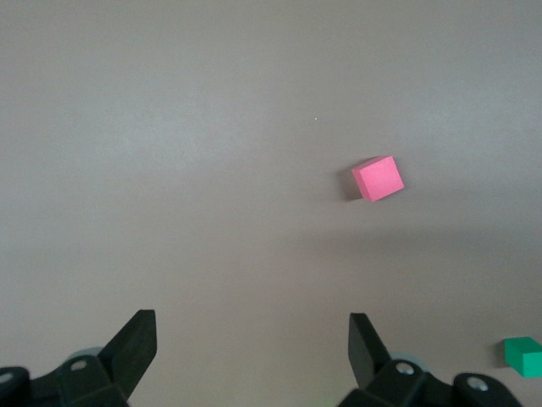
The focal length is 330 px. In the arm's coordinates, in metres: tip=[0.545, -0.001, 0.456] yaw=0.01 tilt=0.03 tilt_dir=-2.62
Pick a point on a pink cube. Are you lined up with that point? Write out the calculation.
Pink cube: at (378, 179)
Where the gripper would land: (275, 215)
Error right in the image ≈ 0.176 m
Error up in the image ≈ 0.065 m
Image right, in the arm's axes = (cos(yaw), sin(yaw)) = (cos(0.01), sin(0.01)) = (1.000, 0.010)
Image up, in the arm's axes = (-sin(yaw), cos(yaw)) = (-0.010, 1.000)
Move = error right * image right + error up * image up = 0.176 * (1.000, 0.010) + 0.065 * (-0.010, 1.000) = (0.175, 0.067) m
Target = tip + move = (0.545, -0.001) + (0.175, 0.067) = (0.720, 0.066) m
Length of the move = sqrt(0.175^2 + 0.067^2) = 0.187 m
Lined up (within 0.02 m)? 0.187 >= 0.02, so no
